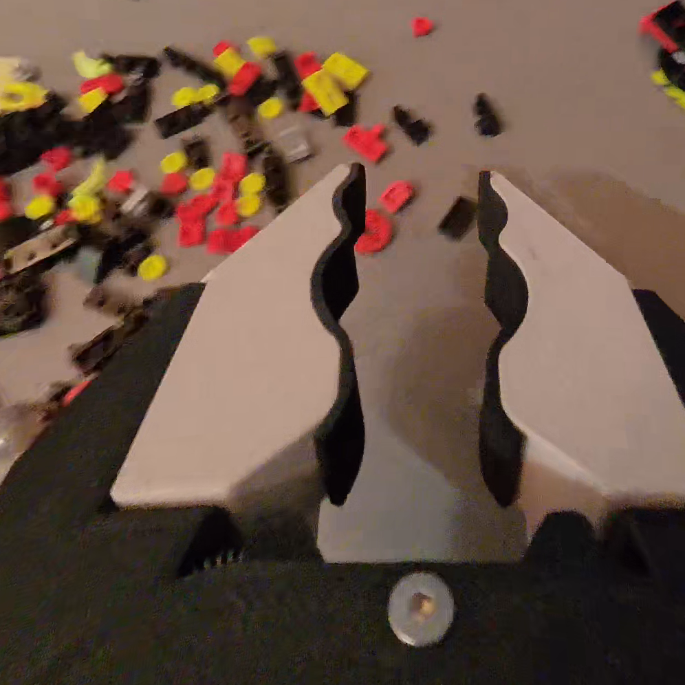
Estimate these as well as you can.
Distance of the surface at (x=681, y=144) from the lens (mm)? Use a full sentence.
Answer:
The z-distance from the camera to the surface at (x=681, y=144) is 188 millimetres.
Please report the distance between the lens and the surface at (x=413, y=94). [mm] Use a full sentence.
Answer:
From the look of it, the surface at (x=413, y=94) is 207 millimetres from the camera.
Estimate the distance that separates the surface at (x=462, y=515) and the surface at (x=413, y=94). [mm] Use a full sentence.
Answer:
The surface at (x=413, y=94) lies at a distance from the surface at (x=462, y=515) of about 154 millimetres.
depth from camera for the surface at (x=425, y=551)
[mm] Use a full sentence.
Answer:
The camera sees the surface at (x=425, y=551) at a depth of 179 millimetres.
